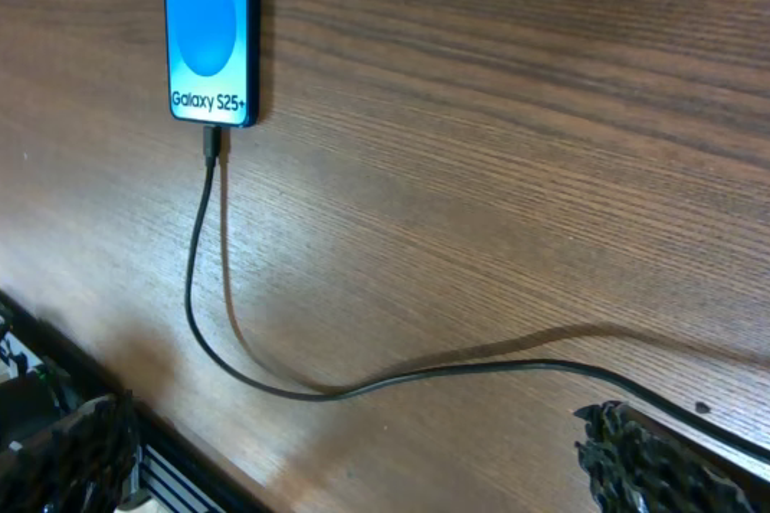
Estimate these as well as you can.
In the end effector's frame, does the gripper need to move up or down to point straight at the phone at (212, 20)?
Up.
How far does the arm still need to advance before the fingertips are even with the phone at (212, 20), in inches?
8.9 inches forward.
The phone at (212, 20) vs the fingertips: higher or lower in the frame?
Higher.
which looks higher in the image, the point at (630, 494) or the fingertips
The fingertips.
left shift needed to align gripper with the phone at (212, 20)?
yep
